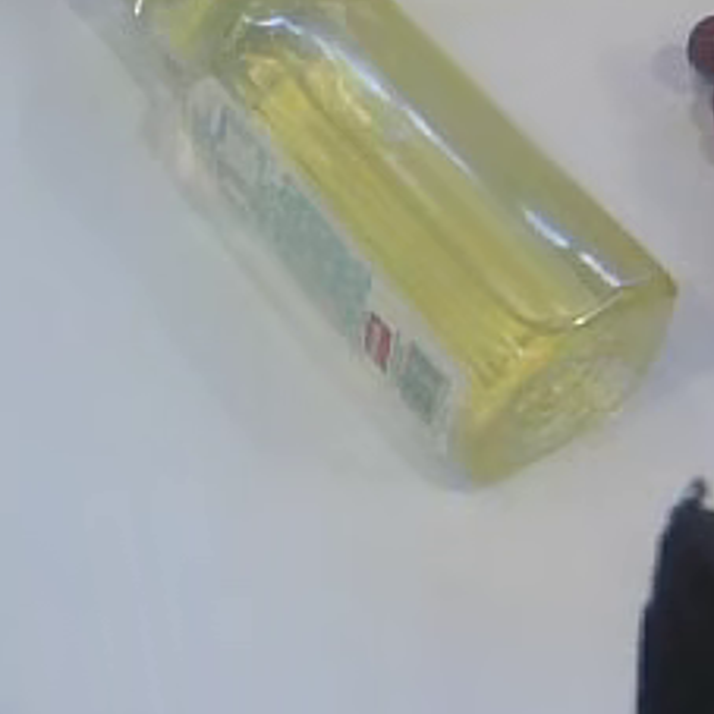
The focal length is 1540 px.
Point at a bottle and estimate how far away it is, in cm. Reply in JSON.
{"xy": [489, 294], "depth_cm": 35.8}
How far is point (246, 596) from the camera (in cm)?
37.9
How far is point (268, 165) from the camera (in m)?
0.406
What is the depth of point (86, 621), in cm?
37.6
